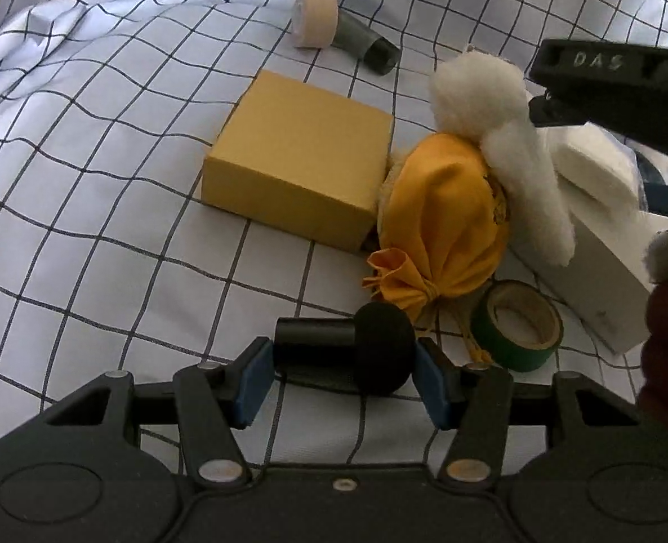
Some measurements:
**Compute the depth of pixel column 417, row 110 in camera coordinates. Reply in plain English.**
Pixel column 417, row 110 sits about 29.3 cm away.

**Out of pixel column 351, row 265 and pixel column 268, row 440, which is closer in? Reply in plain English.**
Pixel column 268, row 440 is closer to the camera.

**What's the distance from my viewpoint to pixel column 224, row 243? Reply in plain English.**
Its depth is about 19.5 cm.

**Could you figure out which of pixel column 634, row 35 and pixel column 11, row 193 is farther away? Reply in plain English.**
Pixel column 634, row 35, it's more distant.

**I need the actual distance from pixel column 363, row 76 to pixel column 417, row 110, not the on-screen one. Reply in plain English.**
I'd say 5.2 cm.

